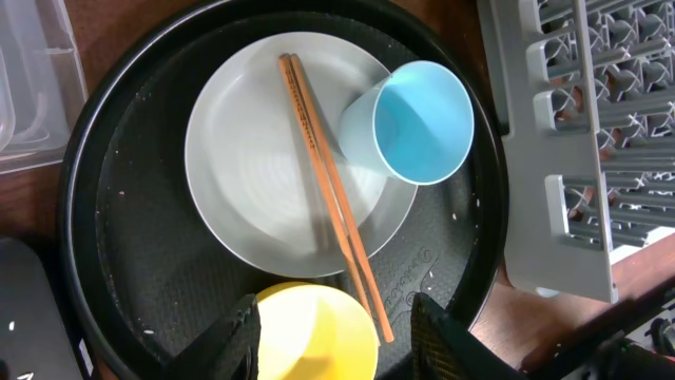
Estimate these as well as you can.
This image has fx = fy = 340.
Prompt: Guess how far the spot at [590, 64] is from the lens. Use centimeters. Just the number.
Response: 24.4

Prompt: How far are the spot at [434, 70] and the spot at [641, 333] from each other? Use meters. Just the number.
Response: 0.438

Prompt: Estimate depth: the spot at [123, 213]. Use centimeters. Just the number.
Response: 24.1

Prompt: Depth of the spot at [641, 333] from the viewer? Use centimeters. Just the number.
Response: 40.8

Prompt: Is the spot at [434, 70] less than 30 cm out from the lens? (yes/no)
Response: yes

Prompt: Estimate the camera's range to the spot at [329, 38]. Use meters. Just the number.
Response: 0.268

